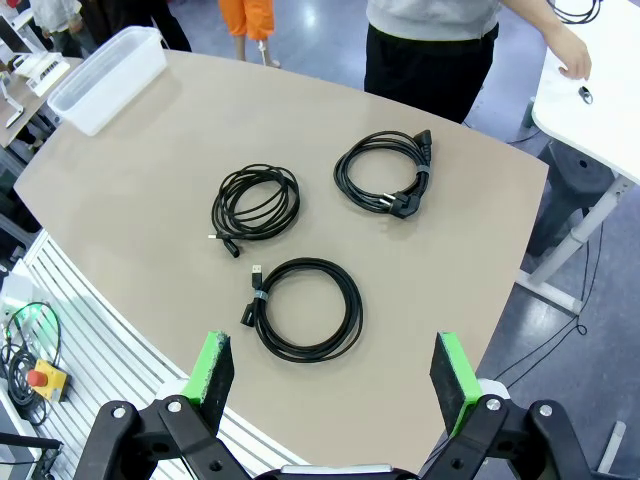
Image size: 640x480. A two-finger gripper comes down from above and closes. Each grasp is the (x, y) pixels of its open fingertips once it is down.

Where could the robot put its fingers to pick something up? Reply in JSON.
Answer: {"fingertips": [[401, 184], [427, 201]]}

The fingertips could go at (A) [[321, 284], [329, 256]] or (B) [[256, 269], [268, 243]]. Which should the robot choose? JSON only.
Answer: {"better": "A", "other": "finger_hits_object"}

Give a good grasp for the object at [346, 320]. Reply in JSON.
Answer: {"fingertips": [[256, 343], [281, 325]]}

